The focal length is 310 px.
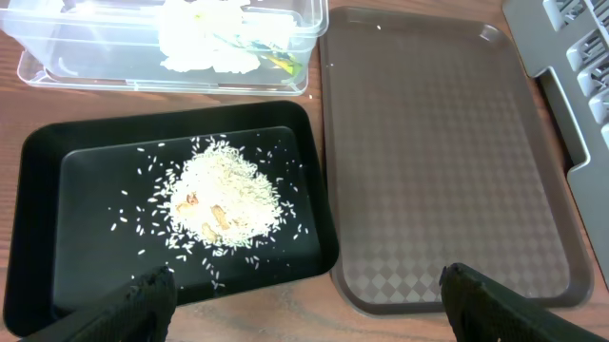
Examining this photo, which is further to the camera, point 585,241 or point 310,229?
point 585,241

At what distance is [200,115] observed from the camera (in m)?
0.324

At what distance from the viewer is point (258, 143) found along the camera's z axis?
354 millimetres

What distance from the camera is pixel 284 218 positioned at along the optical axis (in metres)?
0.327

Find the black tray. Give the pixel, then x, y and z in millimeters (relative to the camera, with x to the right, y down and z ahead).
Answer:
(43, 209), at (-247, 35, 286)

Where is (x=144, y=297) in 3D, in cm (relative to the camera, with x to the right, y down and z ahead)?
(-4.1, 3.2, 7.8)

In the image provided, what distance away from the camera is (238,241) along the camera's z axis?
0.310m

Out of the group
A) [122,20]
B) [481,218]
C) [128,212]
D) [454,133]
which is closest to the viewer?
[122,20]

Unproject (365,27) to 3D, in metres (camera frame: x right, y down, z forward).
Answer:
(0.086, -0.211, 0.448)

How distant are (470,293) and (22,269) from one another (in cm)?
33.2

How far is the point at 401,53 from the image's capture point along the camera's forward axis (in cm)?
43.9

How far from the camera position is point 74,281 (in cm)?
27.8

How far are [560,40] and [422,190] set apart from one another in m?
0.294

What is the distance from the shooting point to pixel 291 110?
343mm

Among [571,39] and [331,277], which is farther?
[571,39]

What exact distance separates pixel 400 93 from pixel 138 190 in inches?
13.23

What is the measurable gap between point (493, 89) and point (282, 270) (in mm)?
386

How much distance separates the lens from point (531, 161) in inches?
15.74
